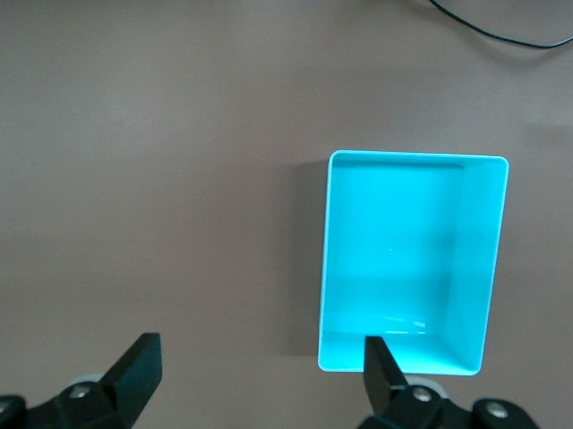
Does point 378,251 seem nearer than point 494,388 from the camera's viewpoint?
Yes

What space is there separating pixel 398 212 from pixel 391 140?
117 millimetres

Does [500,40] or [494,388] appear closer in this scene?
[500,40]

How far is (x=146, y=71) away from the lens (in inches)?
21.16

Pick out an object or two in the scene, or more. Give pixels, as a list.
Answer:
- thin cable (501, 38)
- bin (324, 269)

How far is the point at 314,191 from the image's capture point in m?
0.567

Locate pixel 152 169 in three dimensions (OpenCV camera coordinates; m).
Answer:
(-0.221, -0.076, 0.561)

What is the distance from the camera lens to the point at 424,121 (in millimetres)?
549

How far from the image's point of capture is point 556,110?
0.545m

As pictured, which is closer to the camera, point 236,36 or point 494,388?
point 236,36

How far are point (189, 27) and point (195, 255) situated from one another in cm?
36.1

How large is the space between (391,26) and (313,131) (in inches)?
7.79

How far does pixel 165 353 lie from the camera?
0.613m

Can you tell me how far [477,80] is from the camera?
0.539m

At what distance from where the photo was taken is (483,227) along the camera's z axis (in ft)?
1.687

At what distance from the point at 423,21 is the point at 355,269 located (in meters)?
0.406

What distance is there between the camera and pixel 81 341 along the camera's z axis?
2.001 ft

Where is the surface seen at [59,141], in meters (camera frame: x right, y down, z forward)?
(-0.370, -0.120, 0.555)
